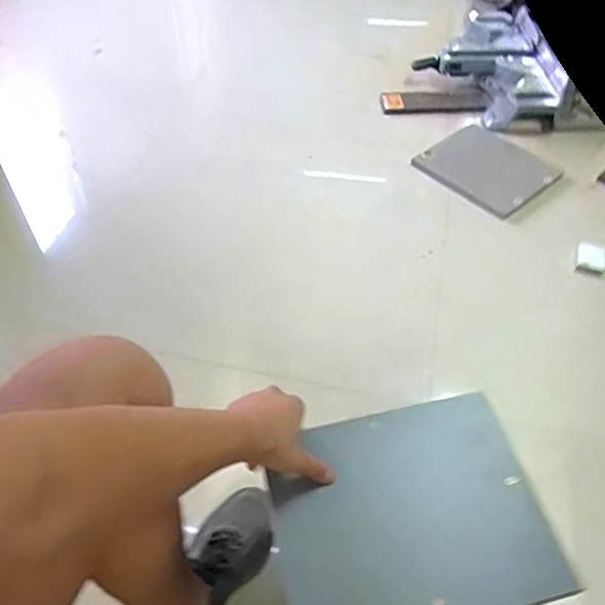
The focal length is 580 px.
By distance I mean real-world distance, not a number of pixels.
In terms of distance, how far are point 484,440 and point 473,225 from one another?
81.0 centimetres

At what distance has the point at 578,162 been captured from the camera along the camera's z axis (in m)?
1.489

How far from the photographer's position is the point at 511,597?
22.82 inches

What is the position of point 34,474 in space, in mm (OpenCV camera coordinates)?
(-132, 84, 282)

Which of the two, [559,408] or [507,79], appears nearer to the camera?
[559,408]

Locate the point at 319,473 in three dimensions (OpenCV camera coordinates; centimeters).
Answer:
(1.8, 17.9, 60.4)

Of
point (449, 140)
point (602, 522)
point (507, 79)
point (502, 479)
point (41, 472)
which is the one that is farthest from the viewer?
point (507, 79)

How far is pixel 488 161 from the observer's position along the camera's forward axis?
146.7 centimetres

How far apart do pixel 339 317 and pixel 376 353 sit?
0.108 m

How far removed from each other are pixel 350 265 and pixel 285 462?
727 mm

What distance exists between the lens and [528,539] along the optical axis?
1.963 feet

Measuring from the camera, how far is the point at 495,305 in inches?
48.27

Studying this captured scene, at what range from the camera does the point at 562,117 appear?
159.3 centimetres

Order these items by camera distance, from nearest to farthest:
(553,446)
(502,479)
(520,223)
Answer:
(502,479) → (553,446) → (520,223)

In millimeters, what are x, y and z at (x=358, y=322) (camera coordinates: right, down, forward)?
(114, 41, 1175)

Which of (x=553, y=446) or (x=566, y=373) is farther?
(x=566, y=373)

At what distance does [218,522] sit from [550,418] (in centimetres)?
60.8

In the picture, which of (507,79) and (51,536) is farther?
(507,79)

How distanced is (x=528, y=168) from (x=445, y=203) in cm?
25.6

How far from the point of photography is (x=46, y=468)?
0.291m

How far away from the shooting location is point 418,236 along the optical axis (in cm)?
133.2

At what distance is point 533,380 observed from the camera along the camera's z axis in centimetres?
109.8

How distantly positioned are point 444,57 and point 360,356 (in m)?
1.078
